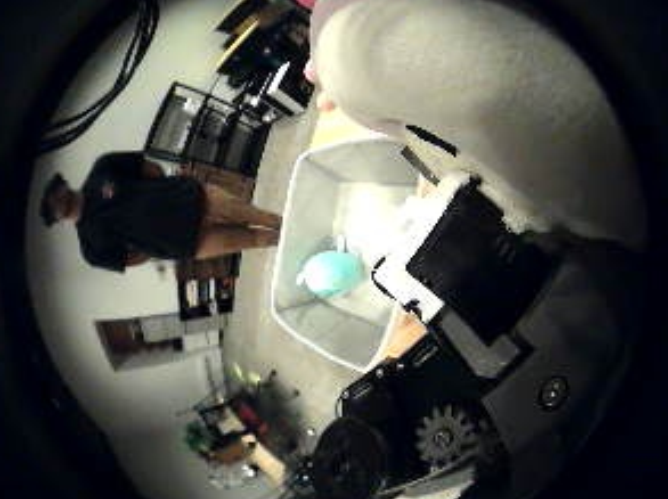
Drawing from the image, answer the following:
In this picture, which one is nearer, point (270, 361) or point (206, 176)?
point (206, 176)

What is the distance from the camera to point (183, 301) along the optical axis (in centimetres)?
168.1

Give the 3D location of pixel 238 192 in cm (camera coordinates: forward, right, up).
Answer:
(184.6, -115.8, 69.2)

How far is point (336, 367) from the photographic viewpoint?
131.2cm

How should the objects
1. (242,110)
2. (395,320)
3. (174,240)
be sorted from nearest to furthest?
(395,320)
(174,240)
(242,110)

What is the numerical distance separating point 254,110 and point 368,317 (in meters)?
2.605

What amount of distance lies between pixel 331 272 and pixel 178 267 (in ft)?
7.030

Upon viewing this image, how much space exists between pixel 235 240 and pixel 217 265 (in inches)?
56.11

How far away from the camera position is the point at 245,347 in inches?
83.23

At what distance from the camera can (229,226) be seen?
2.841ft

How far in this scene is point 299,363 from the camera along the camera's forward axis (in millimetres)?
1530

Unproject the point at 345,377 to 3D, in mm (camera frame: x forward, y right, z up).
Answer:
(1261, 102, -1100)

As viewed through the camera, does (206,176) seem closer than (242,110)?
Yes

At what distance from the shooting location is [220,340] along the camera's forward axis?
2489 mm

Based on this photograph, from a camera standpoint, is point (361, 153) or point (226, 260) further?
point (226, 260)

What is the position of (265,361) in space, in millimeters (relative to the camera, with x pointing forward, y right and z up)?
(1839, -861, -1420)

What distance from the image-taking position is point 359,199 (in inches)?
15.50

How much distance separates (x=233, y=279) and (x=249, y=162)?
1.666 m

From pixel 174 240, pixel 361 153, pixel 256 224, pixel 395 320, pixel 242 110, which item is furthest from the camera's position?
pixel 242 110

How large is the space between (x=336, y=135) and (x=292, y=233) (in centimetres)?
34.0

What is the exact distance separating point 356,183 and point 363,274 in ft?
0.712

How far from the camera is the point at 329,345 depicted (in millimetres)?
278

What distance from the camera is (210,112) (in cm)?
143.3
